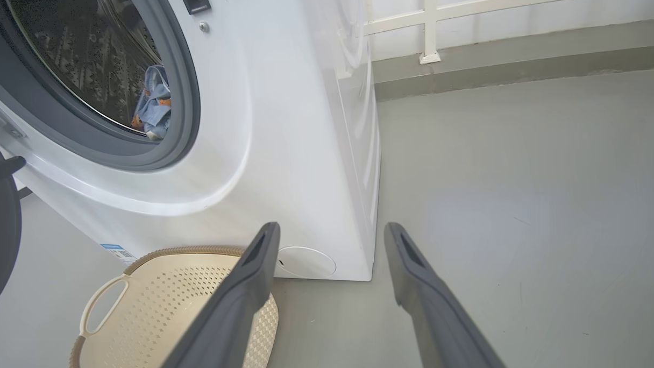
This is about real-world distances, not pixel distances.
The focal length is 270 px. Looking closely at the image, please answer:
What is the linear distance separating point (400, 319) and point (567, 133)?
0.629 metres

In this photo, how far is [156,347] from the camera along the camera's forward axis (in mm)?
485

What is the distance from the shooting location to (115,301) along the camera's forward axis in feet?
1.471

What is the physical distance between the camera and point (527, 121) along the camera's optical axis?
2.343 ft

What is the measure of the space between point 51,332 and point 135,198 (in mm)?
493

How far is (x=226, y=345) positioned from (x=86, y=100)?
555 mm

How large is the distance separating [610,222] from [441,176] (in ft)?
1.023

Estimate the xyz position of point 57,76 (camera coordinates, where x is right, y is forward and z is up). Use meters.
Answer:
(-0.422, 0.389, 0.169)

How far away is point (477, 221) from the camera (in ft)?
1.732

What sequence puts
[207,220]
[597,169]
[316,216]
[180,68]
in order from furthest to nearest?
[597,169], [207,220], [316,216], [180,68]

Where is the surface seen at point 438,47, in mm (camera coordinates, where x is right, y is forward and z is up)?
(422, 995, 518)

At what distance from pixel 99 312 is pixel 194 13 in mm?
500

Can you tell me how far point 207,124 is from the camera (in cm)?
31.2

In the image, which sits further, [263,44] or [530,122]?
[530,122]

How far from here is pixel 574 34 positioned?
33.92 inches

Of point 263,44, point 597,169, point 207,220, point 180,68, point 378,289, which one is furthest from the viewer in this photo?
point 597,169

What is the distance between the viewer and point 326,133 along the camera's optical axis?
10.71 inches

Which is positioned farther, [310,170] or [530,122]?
[530,122]

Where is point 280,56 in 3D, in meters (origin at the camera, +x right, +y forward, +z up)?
(-0.039, 0.226, 0.109)

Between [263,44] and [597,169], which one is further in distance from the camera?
[597,169]

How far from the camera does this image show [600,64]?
0.769 meters

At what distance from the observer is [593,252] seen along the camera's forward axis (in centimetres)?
42.4

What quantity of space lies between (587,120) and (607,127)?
4.7 cm
